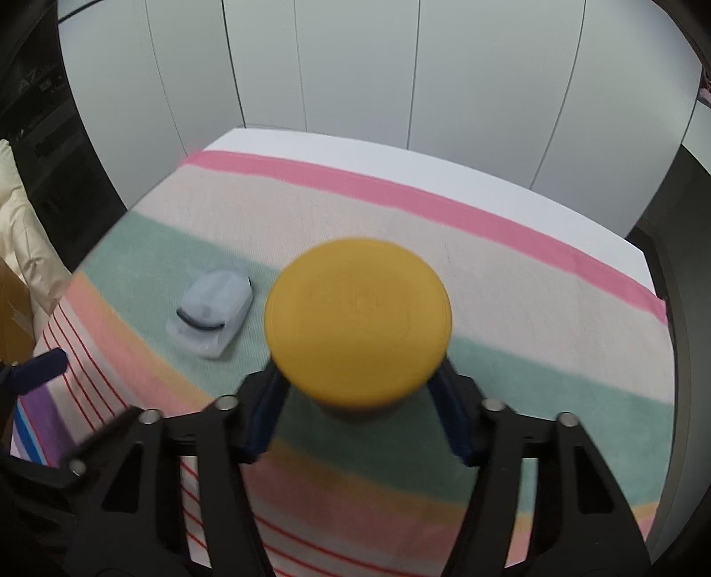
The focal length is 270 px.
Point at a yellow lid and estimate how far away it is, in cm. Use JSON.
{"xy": [359, 313], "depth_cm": 8.0}
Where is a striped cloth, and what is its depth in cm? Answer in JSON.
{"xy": [554, 331], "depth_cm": 13.6}
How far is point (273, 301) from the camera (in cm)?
8.3
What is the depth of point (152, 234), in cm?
18.7
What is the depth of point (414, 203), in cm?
19.9
